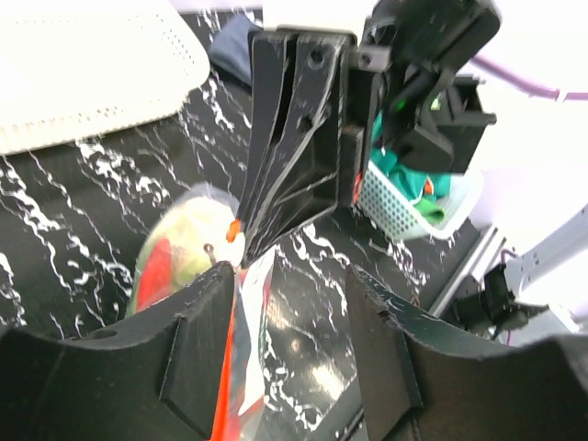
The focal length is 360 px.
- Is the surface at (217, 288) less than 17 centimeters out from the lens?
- yes
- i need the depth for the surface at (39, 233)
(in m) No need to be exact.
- 0.40 meters
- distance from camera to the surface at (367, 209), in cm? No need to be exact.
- 65 centimeters
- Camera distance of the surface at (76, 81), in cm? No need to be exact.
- 51 centimeters
